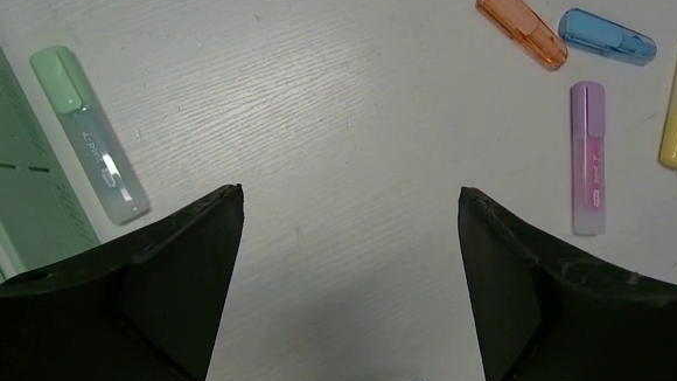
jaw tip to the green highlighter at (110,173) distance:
0.20 m.
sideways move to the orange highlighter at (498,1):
Right: 0.11 m.
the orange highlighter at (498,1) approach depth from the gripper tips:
0.22 m.
